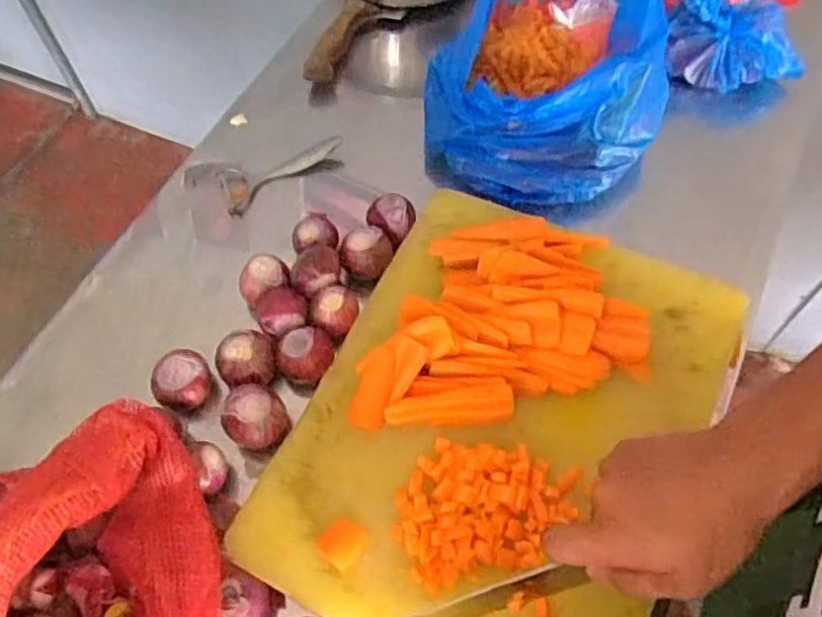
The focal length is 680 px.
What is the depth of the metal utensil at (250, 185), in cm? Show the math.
Edge pixels: (220, 181), (341, 143)
Physical size ≈ 14.0 cm
Apparent size = √((341 - 220)² + (181 - 143)²) = 127 px
Depth = focal length × physical size / apparent size = 680 × 14.0 / 127 = 75.0 cm
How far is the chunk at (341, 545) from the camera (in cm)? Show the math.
Edge pixels: (324, 560), (361, 527)
Physical size ≈ 3.8 cm
Apparent size = √((361 - 324)² + (560 - 527)²) = 50 px
Depth = focal length × physical size / apparent size = 680 × 3.8 / 50 = 51.7 cm
